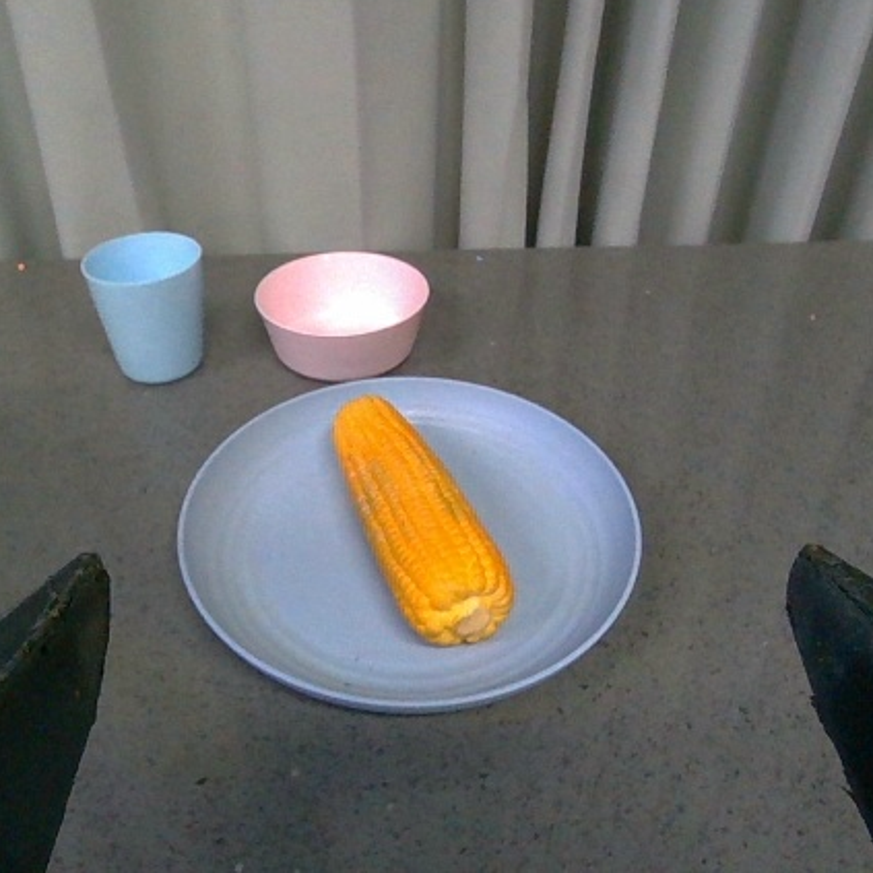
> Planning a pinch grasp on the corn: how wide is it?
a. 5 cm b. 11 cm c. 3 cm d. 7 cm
a.
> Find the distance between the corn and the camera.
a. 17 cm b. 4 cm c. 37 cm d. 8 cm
c.
